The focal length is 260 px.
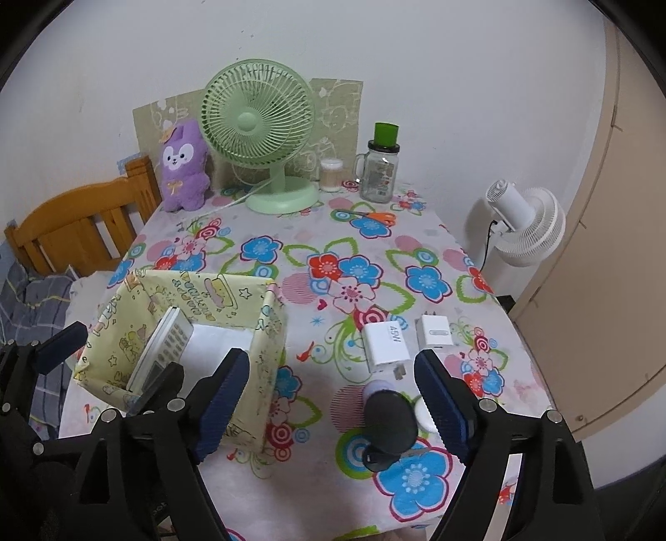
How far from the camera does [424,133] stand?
1.908ft

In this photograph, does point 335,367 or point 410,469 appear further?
point 335,367

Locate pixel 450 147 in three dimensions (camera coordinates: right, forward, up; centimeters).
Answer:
(35.0, 61.3, 40.2)

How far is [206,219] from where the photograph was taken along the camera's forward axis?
0.503 metres

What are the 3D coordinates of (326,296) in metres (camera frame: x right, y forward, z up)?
(-0.007, 0.364, -0.015)

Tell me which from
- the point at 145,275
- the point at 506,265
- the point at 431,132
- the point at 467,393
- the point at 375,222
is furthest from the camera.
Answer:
the point at 506,265

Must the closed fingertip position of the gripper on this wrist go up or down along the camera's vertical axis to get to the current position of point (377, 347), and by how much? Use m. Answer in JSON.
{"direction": "down", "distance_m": 0.034}

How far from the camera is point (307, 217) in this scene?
1.679 feet

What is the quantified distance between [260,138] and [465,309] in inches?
16.98

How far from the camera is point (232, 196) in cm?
58.3

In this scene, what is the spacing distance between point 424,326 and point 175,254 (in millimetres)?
440

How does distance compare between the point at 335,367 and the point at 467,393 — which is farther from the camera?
the point at 335,367

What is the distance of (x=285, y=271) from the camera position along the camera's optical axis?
397mm

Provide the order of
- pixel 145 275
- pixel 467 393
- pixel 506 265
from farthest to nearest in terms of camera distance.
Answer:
pixel 506 265
pixel 145 275
pixel 467 393

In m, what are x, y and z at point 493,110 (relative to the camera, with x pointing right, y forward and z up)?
(0.487, 0.514, 0.522)

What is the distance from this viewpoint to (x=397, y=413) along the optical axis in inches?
9.07

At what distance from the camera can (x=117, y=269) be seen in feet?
1.263

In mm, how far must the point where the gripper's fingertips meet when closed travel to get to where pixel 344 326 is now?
201

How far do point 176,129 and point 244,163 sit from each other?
0.254 m

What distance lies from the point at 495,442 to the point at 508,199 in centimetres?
74.4

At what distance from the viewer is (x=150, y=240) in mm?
449

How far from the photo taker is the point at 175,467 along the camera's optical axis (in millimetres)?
45

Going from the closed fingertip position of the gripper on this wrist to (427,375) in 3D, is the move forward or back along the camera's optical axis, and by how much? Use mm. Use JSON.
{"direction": "back", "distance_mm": 31}

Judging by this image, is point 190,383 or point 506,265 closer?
point 190,383

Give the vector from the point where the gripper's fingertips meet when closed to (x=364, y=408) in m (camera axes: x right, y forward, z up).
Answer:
(0.033, 0.105, -0.087)

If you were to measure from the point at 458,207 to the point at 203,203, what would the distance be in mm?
781

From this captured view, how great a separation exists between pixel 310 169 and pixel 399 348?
0.533 meters
